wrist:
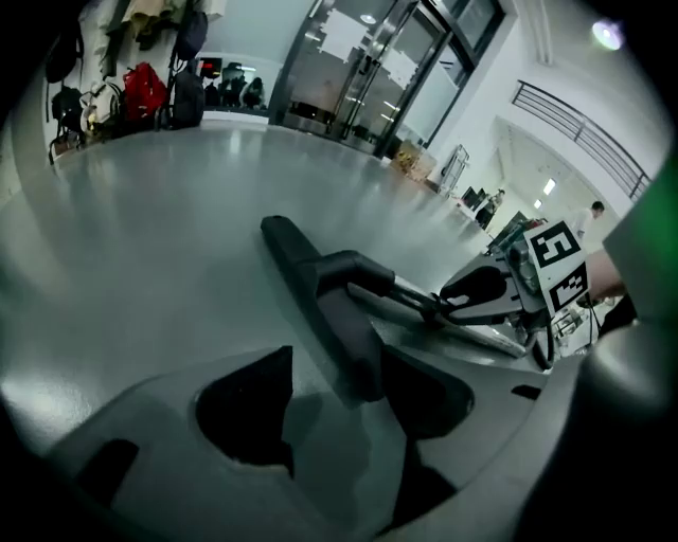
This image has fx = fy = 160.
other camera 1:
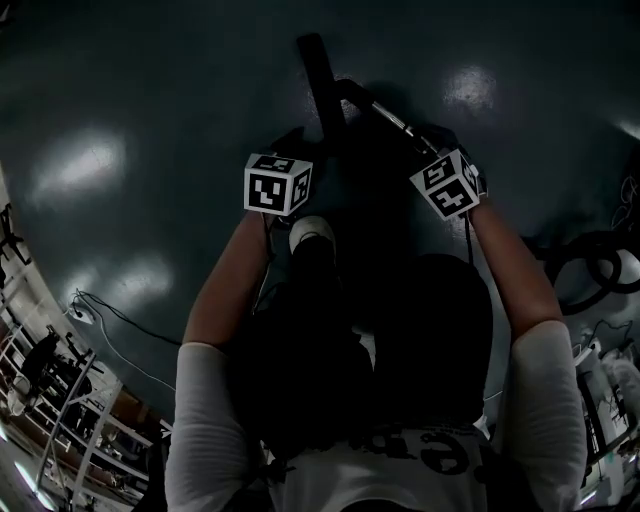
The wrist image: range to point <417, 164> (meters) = 2.079
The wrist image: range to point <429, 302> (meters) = 0.220
